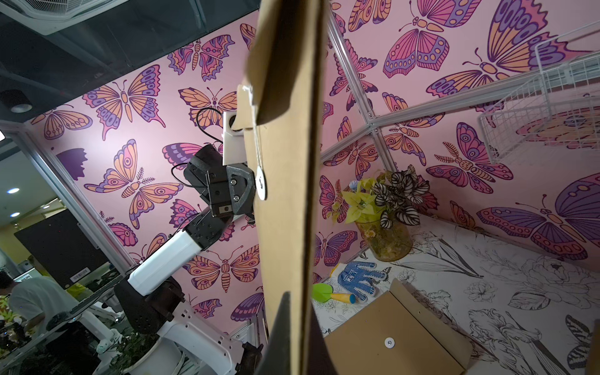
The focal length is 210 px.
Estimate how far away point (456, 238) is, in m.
0.671
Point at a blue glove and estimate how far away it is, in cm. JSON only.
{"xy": [355, 275], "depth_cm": 75.6}
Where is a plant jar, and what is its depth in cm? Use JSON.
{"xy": [390, 242], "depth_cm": 71.3}
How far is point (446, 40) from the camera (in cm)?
48.9
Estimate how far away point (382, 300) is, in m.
0.620
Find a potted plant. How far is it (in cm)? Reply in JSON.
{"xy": [382, 201], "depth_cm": 61.4}
